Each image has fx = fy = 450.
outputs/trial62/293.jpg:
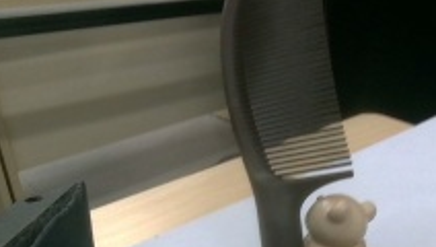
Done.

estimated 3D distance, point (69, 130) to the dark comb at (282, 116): 1.32 m
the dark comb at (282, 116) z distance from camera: 0.19 m
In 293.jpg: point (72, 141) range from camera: 1.44 m
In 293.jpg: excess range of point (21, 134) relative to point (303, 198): 1.16 m
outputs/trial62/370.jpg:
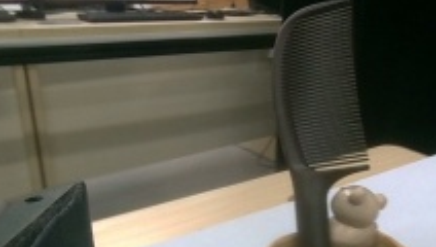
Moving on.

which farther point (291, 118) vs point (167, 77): point (167, 77)
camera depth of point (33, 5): 1.57 m
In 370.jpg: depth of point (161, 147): 1.60 m
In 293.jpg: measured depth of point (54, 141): 1.40 m
